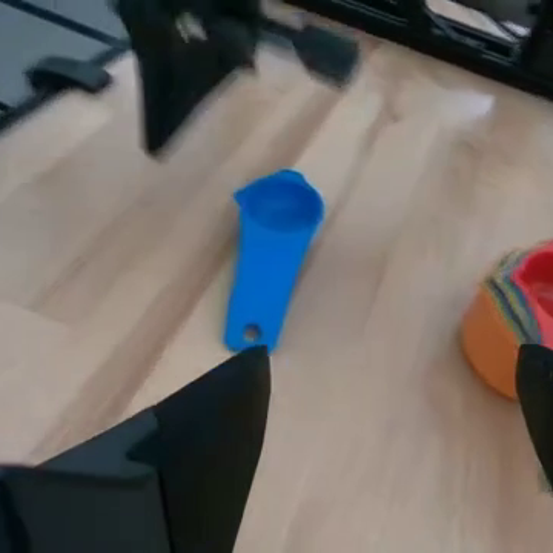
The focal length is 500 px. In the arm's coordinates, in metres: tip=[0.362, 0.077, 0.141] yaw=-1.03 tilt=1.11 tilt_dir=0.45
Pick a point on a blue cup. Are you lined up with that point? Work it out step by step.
Blue cup: pixel (281, 205)
Where the gripper would land, going straight down: (308, 547)
Offset right in the image ≈ -0.029 m
Offset up in the image ≈ 0.194 m
Image right, in the arm's axes = (cos(yaw), sin(yaw)) = (cos(-1.03), sin(-1.03)) = (0.515, -0.857)
Image up, in the arm's axes = (-sin(yaw), cos(yaw)) = (0.857, 0.515)
Move = offset right * image right + offset up * image up = -0.029 * (0.515, -0.857) + 0.194 * (0.857, 0.515) = (0.151, 0.125) m
New position = tip + move = (0.362, 0.077) + (0.151, 0.125) = (0.513, 0.202) m
Distance to move = sqrt(0.151^2 + 0.125^2) = 0.196 m
Lined up (within 0.02 m)? 0.196 >= 0.02, so no
